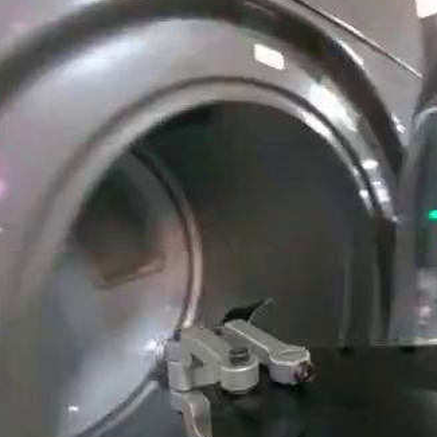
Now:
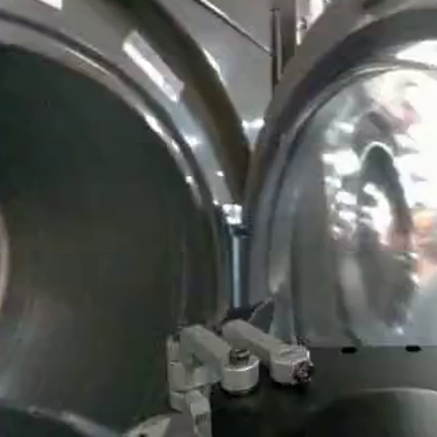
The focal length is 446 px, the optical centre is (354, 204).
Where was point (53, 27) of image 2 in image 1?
[276, 84]
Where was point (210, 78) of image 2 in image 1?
[379, 107]
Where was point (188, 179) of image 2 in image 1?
[362, 194]
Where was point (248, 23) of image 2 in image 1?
[402, 53]
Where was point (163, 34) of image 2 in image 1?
[344, 75]
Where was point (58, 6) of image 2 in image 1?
[280, 67]
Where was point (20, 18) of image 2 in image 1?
[257, 81]
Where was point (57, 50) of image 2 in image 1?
[277, 101]
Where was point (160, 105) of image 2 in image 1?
[343, 134]
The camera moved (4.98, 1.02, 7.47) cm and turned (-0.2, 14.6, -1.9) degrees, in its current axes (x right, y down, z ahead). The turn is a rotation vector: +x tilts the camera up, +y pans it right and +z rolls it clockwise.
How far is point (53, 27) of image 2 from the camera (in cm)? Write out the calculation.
Same point in image 1: (276, 84)
Lens distortion: too large to triangulate
Depth ≈ 35.7 cm
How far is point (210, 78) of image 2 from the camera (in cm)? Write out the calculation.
Same point in image 1: (379, 107)
Lens distortion: small
Corrected for the turn = (379, 107) rotated by (0.2, -14.6, 1.9) degrees = (267, 103)
Parallax in x = 267 - 210 = 57 px
Pixels from centre = 267 - 354 = -87 px
Depth = (focal length · move right - pixels from centre · move ahead) / parallax = (446 · 4.98 - (-87) · 7.47) / 57 = (2221.08 - (-649.89)) / 57 = 2870.97 / 57 = 50.4 cm
